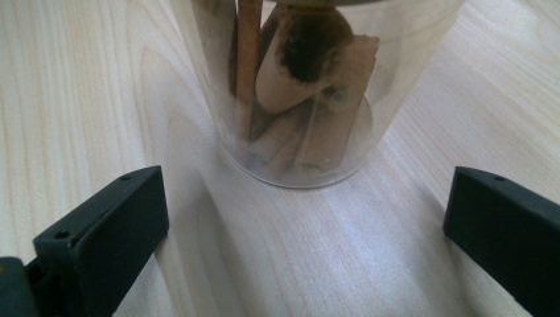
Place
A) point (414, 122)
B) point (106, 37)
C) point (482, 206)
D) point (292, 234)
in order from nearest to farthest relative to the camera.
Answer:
point (482, 206) → point (292, 234) → point (414, 122) → point (106, 37)

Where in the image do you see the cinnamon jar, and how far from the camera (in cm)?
[311,85], 6.1 cm

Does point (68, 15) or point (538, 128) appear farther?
point (68, 15)

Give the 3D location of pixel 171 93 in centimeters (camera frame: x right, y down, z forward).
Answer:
(-4.6, -2.7, 12.1)

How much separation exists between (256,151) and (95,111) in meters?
0.08

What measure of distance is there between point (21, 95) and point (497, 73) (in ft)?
0.68

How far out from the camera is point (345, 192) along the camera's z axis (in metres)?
0.10

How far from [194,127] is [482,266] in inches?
4.02

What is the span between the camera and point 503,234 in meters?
0.07

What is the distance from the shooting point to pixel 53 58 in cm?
13.0

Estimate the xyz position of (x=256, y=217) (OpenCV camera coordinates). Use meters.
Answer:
(-0.008, 0.020, 0.097)

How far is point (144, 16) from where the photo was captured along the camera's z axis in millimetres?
144

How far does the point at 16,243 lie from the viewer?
93 millimetres

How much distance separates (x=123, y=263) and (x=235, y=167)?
5.1 cm

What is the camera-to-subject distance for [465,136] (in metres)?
0.11

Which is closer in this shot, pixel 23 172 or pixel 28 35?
pixel 23 172

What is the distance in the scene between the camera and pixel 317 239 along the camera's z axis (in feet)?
0.31

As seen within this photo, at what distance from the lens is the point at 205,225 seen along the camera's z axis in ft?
0.31
